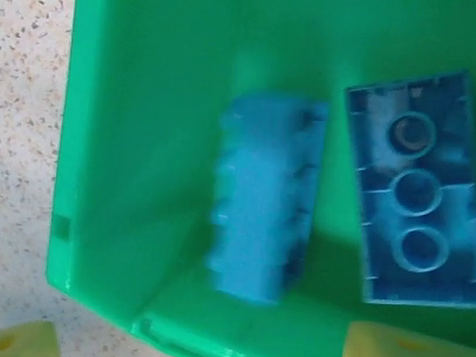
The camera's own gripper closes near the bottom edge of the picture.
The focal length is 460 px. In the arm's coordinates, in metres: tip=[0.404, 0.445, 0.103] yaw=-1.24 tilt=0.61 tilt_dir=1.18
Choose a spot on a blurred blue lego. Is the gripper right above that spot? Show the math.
Blurred blue lego: at (263, 196)
Where the gripper would land: (283, 273)
Offset right in the image: about -0.005 m
Offset up in the image: about 0.024 m
Image right, in the arm's axes = (cos(yaw), sin(yaw)) = (cos(-1.24), sin(-1.24)) = (0.325, -0.946)
Image up, in the arm's axes = (-sin(yaw), cos(yaw)) = (0.946, 0.325)
Move = offset right * image right + offset up * image up = -0.005 * (0.325, -0.946) + 0.024 * (0.946, 0.325) = (0.021, 0.013) m
Goal = tip + move = (0.404, 0.445) + (0.021, 0.013) = (0.425, 0.458) m
Length of the move = sqrt(0.021^2 + 0.013^2) = 0.025 m
Lined up (within 0.02 m)? 0.025 >= 0.02, so no
